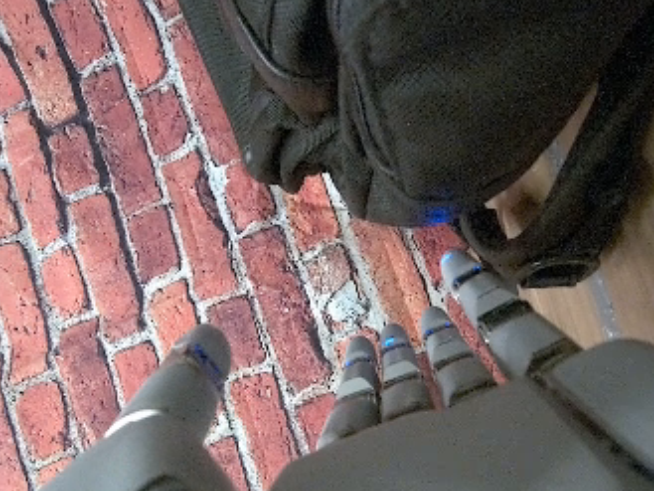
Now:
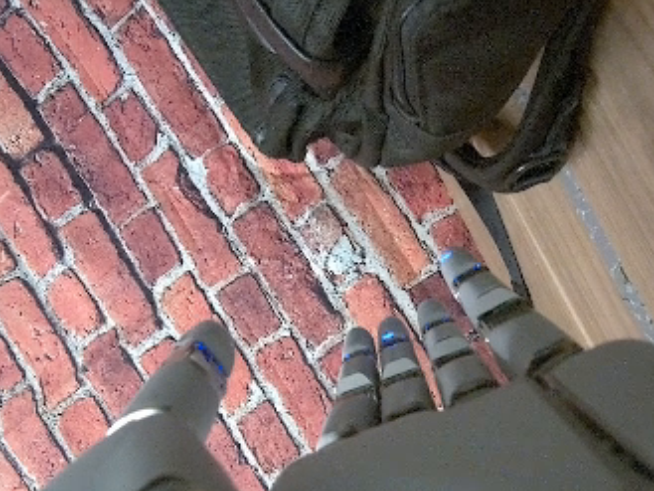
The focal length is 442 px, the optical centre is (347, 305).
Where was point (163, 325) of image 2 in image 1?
[146, 327]
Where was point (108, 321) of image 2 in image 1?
[93, 308]
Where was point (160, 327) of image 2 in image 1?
[141, 328]
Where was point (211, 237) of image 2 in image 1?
[215, 249]
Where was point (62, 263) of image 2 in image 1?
[64, 238]
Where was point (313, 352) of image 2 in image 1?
[291, 398]
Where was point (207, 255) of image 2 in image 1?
[207, 267]
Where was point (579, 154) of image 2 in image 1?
[616, 264]
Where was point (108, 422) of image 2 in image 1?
[66, 412]
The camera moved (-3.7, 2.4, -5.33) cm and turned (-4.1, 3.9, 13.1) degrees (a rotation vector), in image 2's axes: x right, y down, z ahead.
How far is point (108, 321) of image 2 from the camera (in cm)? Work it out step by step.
In image 1: (93, 308)
Lens distortion: small
Corrected for the turn = (93, 308) rotated by (4.1, -3.9, -13.1) degrees = (56, 339)
Shift in x = 56 - 108 = -52 px
Pixels from centre = 56 - 347 = -291 px
Depth = (focal length · move right - pixels from centre · move ahead) / shift = (442 · (-3.7) - (-291) · (-5.33)) / (-52) = (-1635.4 - 1551.03) / (-52) = -3186.43 / (-52) = 61.3 cm
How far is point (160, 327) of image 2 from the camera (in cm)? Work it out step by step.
In image 1: (141, 328)
Lens distortion: small
Corrected for the turn = (141, 328) rotated by (4.1, -3.9, -13.1) degrees = (112, 348)
Shift in x = 112 - 160 = -48 px
Pixels from centre = 112 - 347 = -235 px
Depth = (focal length · move right - pixels from centre · move ahead) / shift = (442 · (-3.7) - (-235) · (-5.33)) / (-48) = (-1635.4 - 1252.55) / (-48) = -2887.95 / (-48) = 60.2 cm
